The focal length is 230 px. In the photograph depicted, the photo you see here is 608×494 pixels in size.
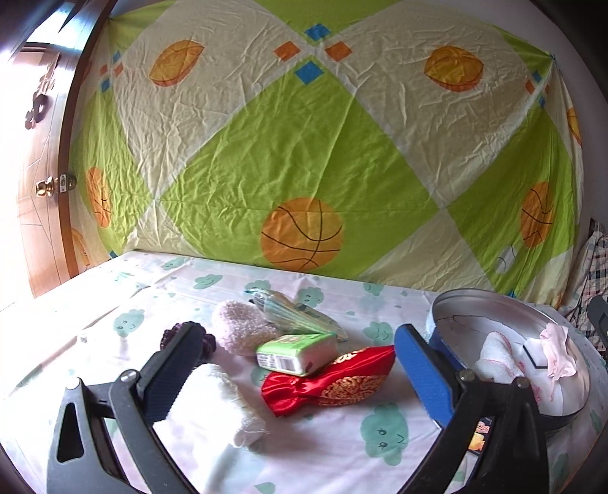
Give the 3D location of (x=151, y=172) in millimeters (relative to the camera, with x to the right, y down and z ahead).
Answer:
(-310, -186, 399)

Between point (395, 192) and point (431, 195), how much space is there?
0.07 metres

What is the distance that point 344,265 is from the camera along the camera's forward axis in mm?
437

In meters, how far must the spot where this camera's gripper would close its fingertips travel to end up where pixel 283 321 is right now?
0.12

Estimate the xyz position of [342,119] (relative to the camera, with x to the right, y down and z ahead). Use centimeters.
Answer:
(7.4, -22.7, 32.3)

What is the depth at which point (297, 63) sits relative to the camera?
0.29 metres

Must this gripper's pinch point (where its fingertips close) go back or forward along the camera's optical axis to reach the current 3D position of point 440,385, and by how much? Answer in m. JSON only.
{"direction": "back", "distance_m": 0.068}

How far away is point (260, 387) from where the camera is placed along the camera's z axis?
0.648ft

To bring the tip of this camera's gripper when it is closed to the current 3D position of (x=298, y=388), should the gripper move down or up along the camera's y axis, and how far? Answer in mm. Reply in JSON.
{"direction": "down", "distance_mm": 75}

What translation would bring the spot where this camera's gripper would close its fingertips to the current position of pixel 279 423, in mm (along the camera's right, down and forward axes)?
(-15, 103, 29)

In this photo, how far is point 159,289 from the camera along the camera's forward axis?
34.7cm

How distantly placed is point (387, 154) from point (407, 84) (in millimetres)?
145

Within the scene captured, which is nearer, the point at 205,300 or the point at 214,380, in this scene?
the point at 214,380

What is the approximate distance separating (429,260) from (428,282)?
50 mm

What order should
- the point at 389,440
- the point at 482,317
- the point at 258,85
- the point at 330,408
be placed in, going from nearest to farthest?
the point at 389,440, the point at 330,408, the point at 482,317, the point at 258,85

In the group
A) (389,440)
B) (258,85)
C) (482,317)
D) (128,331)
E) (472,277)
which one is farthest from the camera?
(472,277)

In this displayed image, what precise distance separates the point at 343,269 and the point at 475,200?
0.999ft

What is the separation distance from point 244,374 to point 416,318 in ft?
0.89

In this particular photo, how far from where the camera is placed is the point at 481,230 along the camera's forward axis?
36.5 cm

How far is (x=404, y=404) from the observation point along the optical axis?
17.8cm

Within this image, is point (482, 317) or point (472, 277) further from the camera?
point (472, 277)

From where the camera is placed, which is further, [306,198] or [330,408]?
[306,198]

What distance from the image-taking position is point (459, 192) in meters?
0.34

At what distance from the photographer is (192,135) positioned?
0.36 meters

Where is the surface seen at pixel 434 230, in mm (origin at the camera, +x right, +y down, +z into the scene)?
(258, -56, 380)

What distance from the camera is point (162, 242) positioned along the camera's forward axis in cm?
47.1

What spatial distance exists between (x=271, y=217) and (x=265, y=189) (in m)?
0.05
